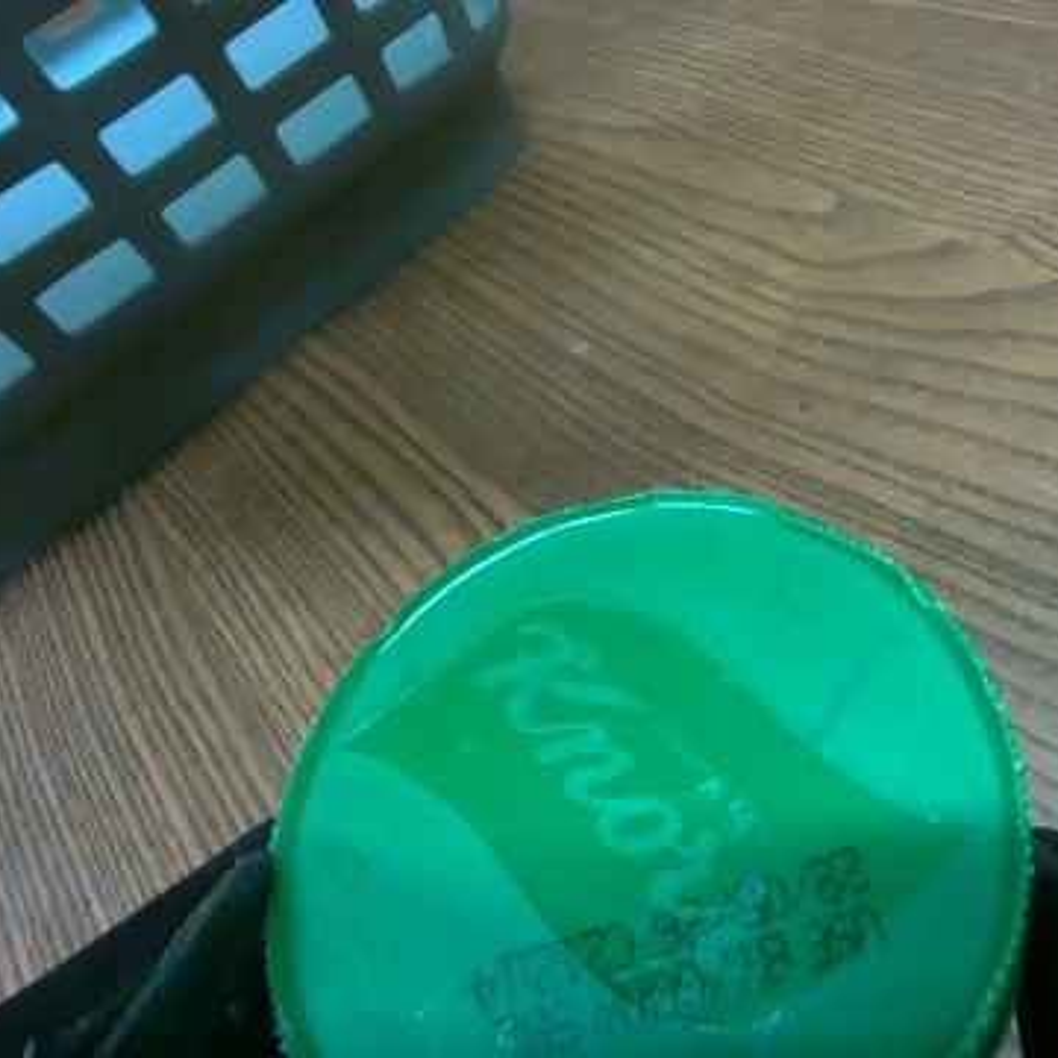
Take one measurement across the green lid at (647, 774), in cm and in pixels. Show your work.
Real size ≈ 6.3 cm
Endpoints: (292, 774), (1021, 774)
Apparent size = 1021 - 292 = 729 px
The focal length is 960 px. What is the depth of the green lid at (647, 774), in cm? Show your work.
Depth = focal length · real size / apparent size = 960 · 6.3 / 729 = 8.3 cm
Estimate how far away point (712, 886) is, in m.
0.073
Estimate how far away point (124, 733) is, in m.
0.218
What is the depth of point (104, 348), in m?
0.246
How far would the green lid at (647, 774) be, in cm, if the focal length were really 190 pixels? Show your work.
Depth = focal length · real size / apparent size = 190 · 6.3 / 729 = 1.6 cm
